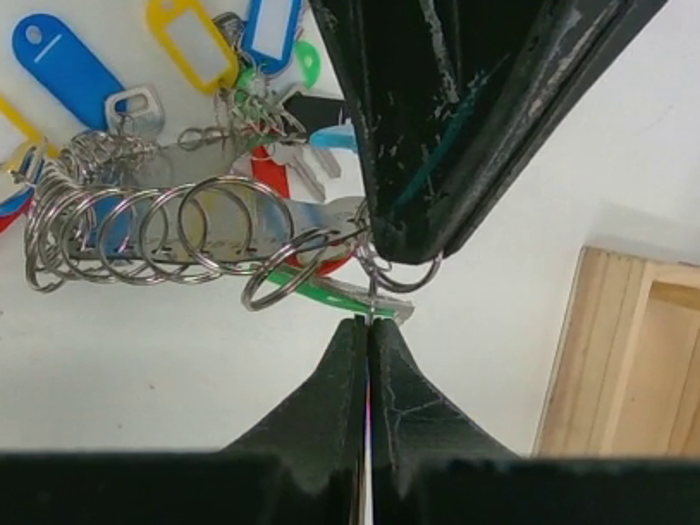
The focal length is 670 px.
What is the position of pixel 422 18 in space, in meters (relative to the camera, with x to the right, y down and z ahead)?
(0.011, -0.037, 0.102)

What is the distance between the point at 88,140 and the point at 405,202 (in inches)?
7.04

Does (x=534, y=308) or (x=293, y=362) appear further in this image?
(x=534, y=308)

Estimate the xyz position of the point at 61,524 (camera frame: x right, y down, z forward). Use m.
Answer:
(-0.014, 0.013, 0.033)

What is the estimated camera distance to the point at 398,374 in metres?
0.108

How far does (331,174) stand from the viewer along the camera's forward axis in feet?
1.091

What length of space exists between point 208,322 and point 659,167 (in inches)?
15.42

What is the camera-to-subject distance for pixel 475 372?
0.435m

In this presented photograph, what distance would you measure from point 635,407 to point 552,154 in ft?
0.869

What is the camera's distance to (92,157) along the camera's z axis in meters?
0.256

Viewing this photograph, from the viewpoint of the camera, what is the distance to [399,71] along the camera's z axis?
4.31 inches

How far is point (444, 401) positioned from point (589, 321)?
404 millimetres

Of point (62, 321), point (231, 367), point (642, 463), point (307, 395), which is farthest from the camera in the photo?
point (231, 367)

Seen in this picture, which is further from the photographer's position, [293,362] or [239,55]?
[293,362]

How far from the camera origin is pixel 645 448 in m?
0.600

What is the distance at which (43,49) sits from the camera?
0.799 feet

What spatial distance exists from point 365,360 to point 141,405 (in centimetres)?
20.9

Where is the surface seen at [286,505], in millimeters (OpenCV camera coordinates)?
(-4, 14, 39)

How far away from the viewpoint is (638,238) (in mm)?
526

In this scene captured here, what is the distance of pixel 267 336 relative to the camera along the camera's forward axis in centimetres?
33.1

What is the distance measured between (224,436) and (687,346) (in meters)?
0.465

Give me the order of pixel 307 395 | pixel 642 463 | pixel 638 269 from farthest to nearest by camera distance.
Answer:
pixel 638 269 > pixel 307 395 > pixel 642 463
